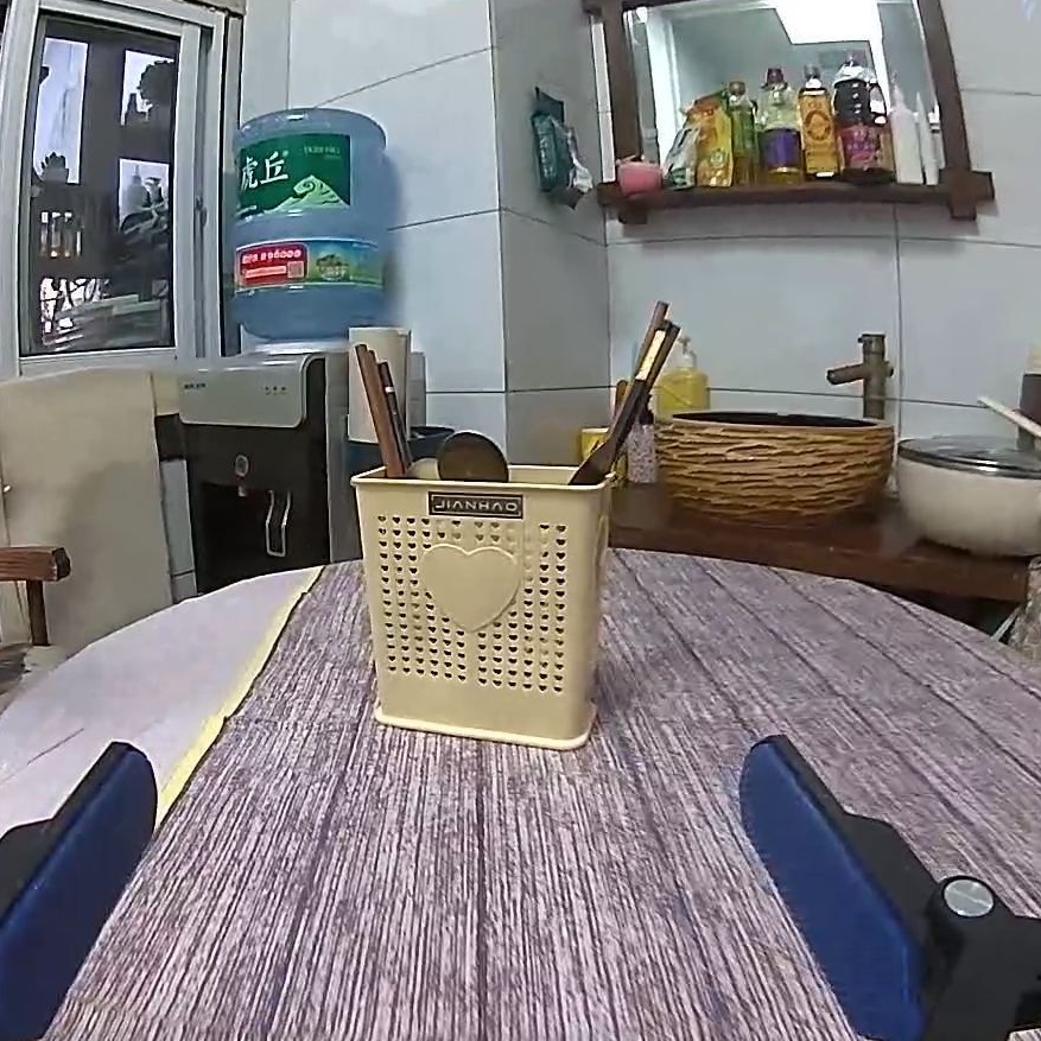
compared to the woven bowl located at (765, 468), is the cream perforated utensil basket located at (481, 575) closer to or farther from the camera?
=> closer
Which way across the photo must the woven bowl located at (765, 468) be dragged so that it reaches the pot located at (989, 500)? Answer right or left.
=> right
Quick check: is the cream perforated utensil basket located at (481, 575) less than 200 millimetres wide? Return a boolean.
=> true
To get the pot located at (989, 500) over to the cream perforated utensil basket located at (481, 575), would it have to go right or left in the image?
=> left
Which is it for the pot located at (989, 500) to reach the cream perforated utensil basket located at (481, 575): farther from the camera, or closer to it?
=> closer
